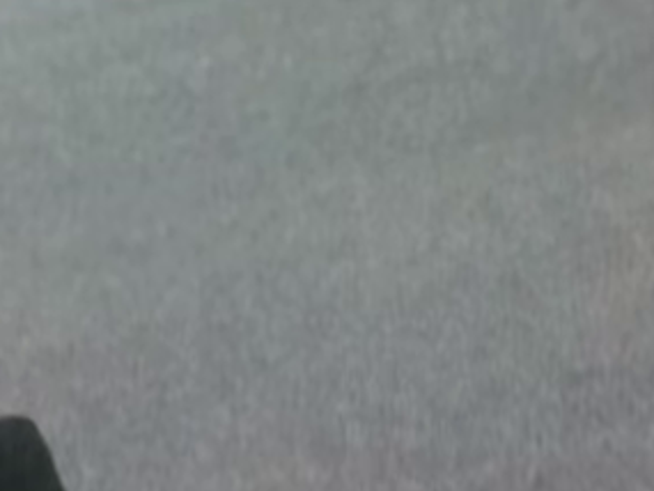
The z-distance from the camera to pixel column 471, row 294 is 51.4 centimeters.
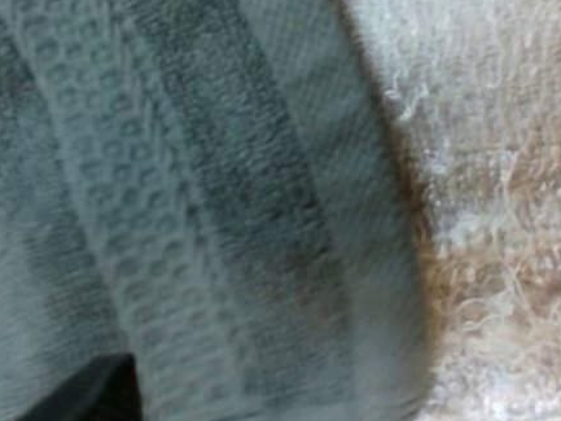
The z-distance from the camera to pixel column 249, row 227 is 18.0 centimeters.
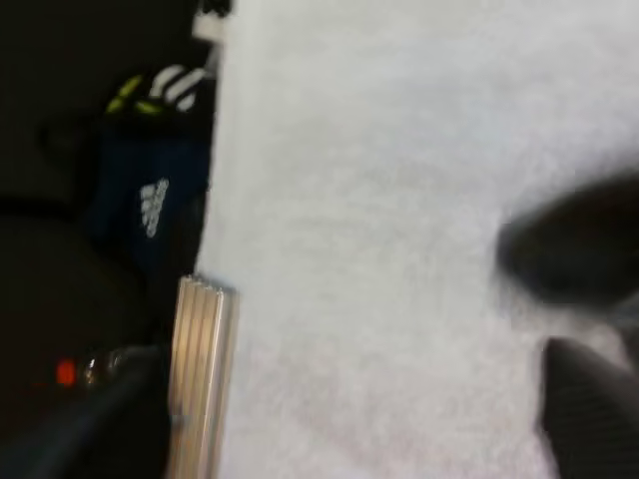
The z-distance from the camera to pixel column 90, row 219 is 107.3 centimeters.
